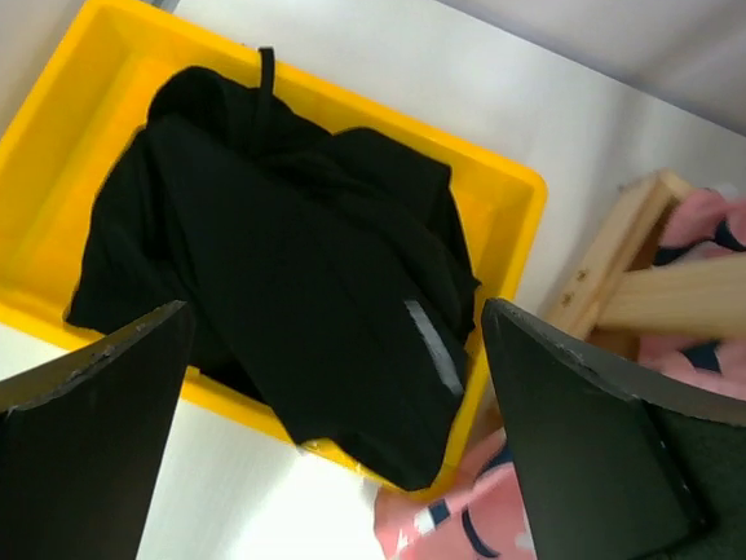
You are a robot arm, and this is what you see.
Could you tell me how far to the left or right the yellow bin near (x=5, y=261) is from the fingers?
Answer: Left: 24.1 centimetres.
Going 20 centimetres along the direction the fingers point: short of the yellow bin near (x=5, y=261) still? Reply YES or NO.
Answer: NO.
